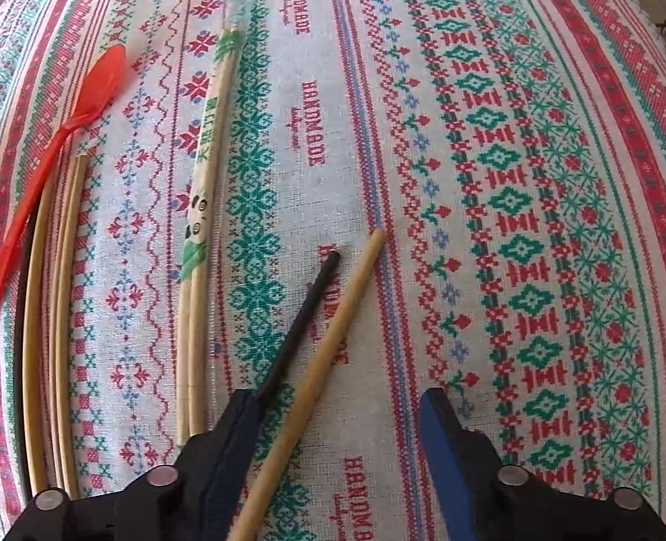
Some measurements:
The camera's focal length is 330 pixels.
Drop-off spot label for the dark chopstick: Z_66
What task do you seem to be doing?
Picking up or sorting chopsticks
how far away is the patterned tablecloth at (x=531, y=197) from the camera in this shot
around 0.129 m
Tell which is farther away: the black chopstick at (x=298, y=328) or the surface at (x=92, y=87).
the surface at (x=92, y=87)
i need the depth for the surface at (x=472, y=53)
around 0.146 m
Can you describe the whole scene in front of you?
A cloth with red, green and blue folk-style patterns and the word HANDMADE covers the surface. Several light and dark sticks that look like chopsticks lie on it, along with a plastic spoon and a pair in a wrapper printed with a panda. The dark jaws of your gripper are at the bottom of the view.
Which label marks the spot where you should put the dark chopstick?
Z_66
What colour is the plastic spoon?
Red
